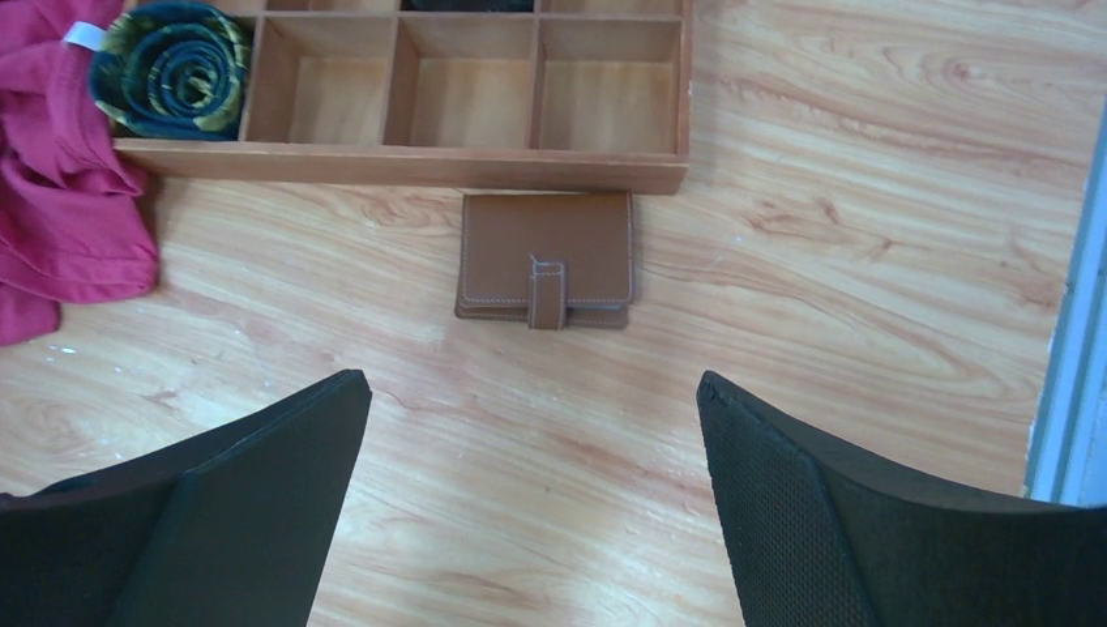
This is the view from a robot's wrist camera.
**Question:** in the frame, does the card holder at 547,242 sit left or right of the red cloth at 78,251?
**Answer:** right

**Question:** Does the card holder at 547,242 measure more than 5.4 cm in width? (yes/no)
**Answer:** yes

